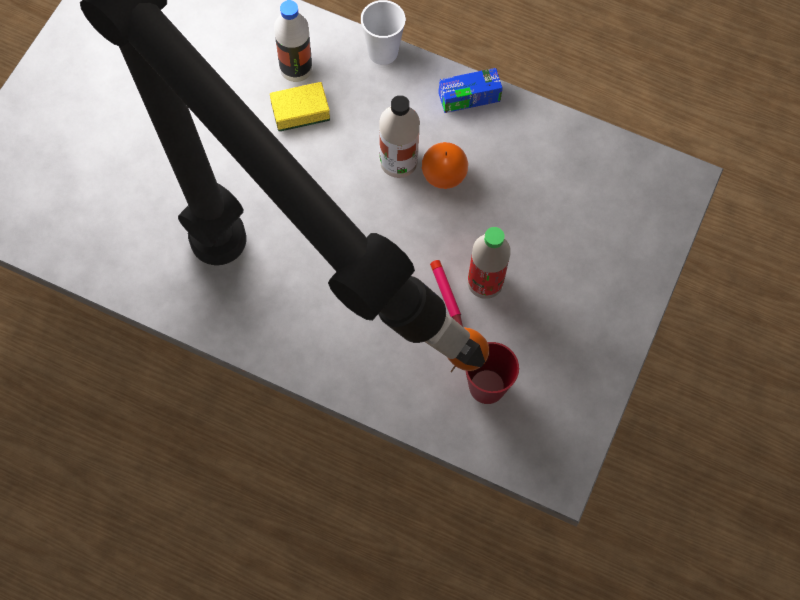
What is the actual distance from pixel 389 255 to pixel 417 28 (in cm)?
184.9

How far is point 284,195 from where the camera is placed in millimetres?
1437

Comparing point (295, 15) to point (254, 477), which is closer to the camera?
point (295, 15)

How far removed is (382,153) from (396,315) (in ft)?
2.00

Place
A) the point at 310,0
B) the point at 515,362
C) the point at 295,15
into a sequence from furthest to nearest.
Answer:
the point at 310,0, the point at 295,15, the point at 515,362

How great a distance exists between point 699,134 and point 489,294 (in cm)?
128.9

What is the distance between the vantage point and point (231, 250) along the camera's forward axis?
1989 mm

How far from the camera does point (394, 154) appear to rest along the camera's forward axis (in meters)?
2.01

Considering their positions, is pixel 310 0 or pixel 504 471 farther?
pixel 310 0

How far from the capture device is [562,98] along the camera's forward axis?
308.1 cm

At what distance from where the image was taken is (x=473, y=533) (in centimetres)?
265.8

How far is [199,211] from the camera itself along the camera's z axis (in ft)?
6.17

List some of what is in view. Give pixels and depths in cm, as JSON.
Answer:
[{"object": "bottle", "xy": [293, 43], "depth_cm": 204.3}]

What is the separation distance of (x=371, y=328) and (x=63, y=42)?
0.78 meters

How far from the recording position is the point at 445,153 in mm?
2013

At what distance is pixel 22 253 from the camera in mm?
2019

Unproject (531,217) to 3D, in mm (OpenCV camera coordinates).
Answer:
(223, -140, 2057)

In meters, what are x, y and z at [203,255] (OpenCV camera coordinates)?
(-0.322, -0.073, 1.987)
